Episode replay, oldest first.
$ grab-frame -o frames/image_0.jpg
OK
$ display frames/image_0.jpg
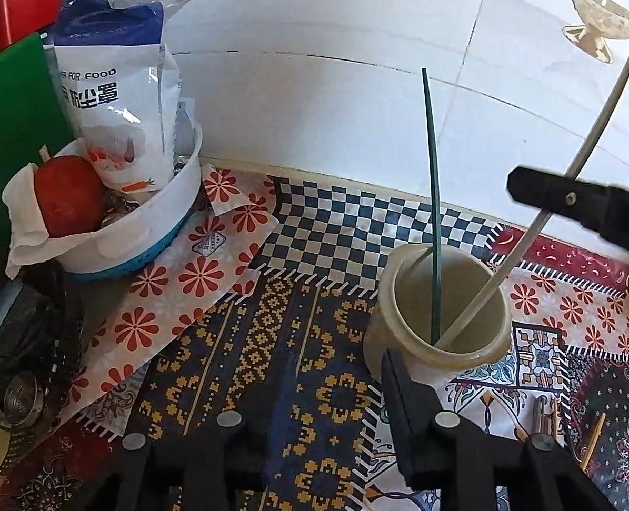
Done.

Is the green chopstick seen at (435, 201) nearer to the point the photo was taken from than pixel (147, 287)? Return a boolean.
true
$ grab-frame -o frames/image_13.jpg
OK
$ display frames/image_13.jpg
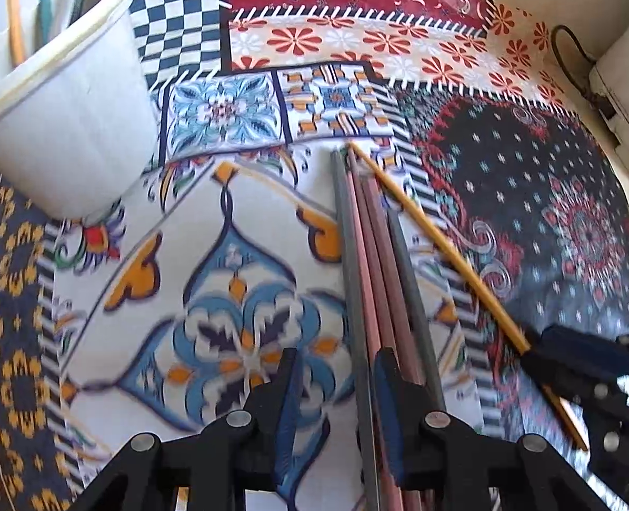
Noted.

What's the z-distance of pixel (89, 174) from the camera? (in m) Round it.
Looks like 0.11 metres.
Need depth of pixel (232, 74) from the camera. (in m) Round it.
Approximately 0.18 metres.
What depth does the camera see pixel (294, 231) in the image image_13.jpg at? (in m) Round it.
Estimated at 0.14 metres.
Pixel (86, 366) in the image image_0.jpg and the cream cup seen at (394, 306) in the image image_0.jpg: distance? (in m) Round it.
That's roughly 0.23 metres.
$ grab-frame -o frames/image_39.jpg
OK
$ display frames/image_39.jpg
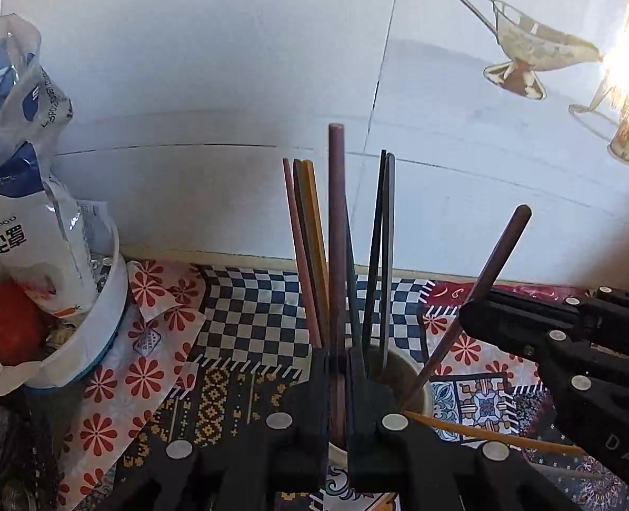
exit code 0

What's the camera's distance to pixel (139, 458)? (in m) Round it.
Approximately 0.22 metres.
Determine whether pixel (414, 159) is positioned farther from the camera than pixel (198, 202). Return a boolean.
false
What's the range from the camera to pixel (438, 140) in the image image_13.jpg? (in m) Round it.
0.18 metres, roughly.
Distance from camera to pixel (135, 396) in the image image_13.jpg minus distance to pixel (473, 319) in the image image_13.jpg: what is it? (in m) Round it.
Looks like -0.03 metres.
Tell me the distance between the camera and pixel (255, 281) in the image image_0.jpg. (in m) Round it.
Around 0.30 metres.
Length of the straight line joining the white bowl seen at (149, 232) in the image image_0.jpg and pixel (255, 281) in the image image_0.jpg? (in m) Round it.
0.11 metres
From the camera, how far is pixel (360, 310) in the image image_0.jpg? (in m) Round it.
Roughly 0.28 metres.
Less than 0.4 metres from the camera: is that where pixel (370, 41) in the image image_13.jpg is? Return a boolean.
true
